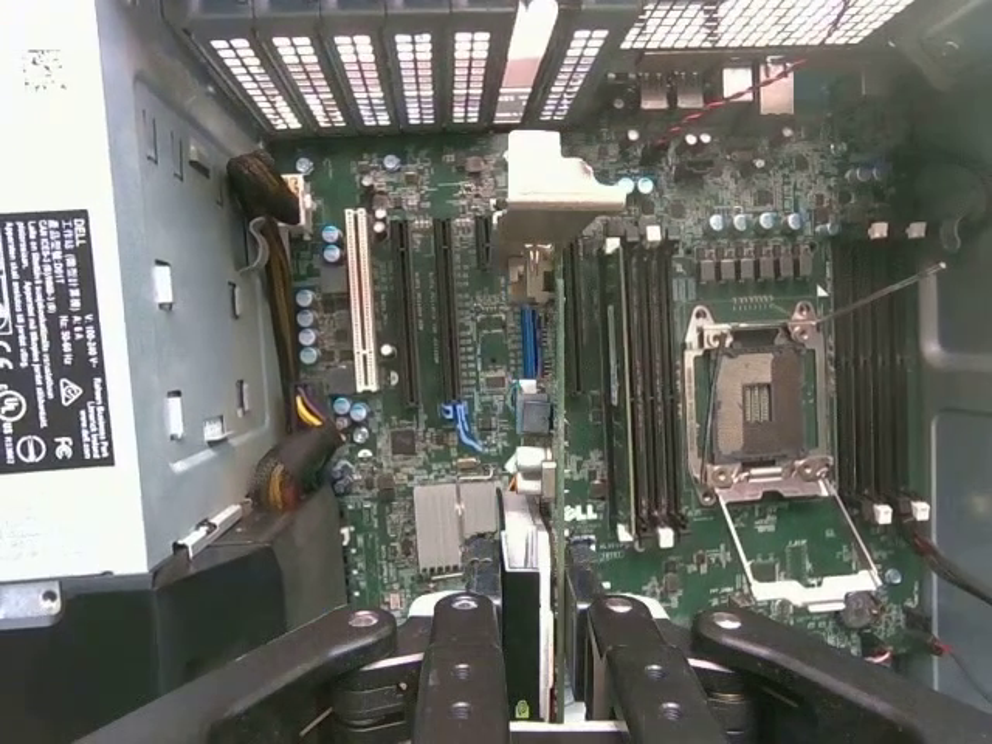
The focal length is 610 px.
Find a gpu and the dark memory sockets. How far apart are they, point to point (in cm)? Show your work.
Gpu: pixel (527, 566), depth ≈ 13.0 cm
Dark memory sockets: pixel (636, 389), depth ≈ 30.7 cm
Offset in the image plane ≈ 7.3 cm
Depth offset = 30.7 − 13.0 = 17.7 cm
Distance = √(offset in the image plane² + depth offset²) = √(7.3² + 17.7²) = 19.1 cm
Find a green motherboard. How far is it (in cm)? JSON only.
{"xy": [484, 332], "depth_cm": 30.4}
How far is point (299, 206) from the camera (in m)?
0.272
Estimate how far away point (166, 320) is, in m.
0.178
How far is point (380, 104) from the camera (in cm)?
25.9
